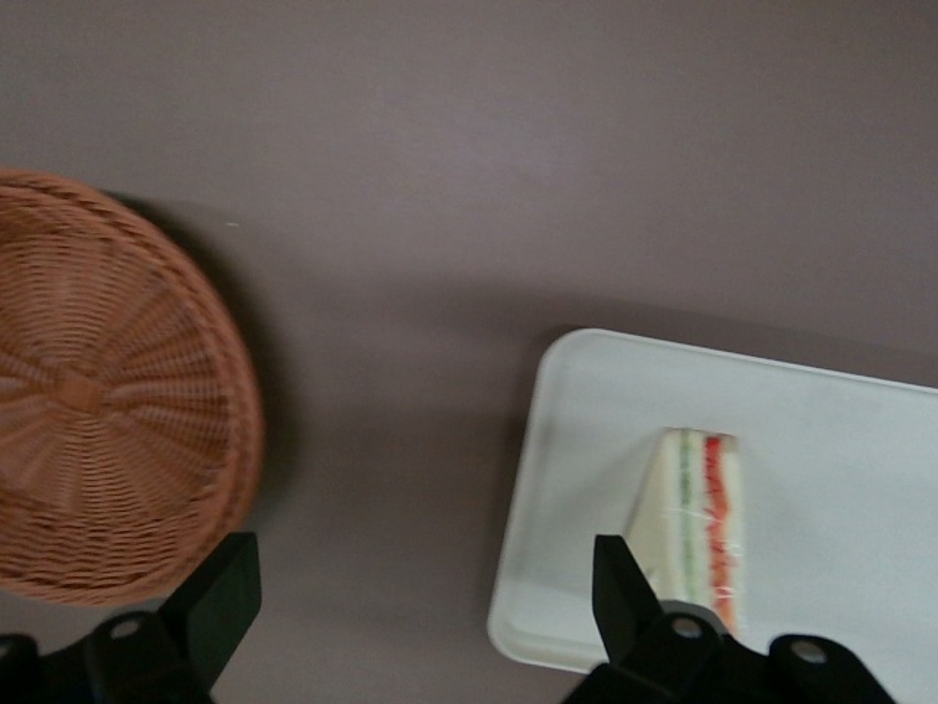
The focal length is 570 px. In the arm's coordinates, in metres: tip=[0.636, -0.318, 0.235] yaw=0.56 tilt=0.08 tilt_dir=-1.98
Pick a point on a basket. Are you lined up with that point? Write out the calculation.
Basket: at (132, 424)
Where the gripper would land: (476, 364)
Offset right in the image ≈ -0.244 m
Offset up in the image ≈ -0.042 m
Image right, in the arm's axes = (cos(yaw), sin(yaw)) = (cos(0.56), sin(0.56)) = (0.847, 0.531)
Image up, in the arm's axes = (-sin(yaw), cos(yaw)) = (-0.531, 0.847)
Move = offset right * image right + offset up * image up = -0.244 * (0.847, 0.531) + (-0.042) * (-0.531, 0.847) = (-0.184, -0.165) m
Goal = tip + move = (0.636, -0.318) + (-0.184, -0.165) = (0.452, -0.483) m
Distance to move = sqrt((-0.184)^2 + (-0.165)^2) = 0.247 m
Lined up (within 0.02 m)? 0.247 >= 0.02, so no
